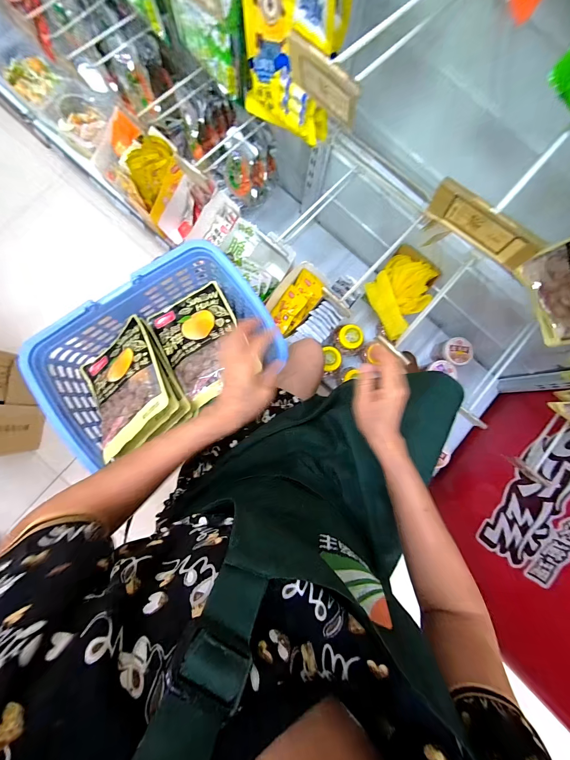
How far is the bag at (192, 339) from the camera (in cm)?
59.4
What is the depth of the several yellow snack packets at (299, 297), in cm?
93.7
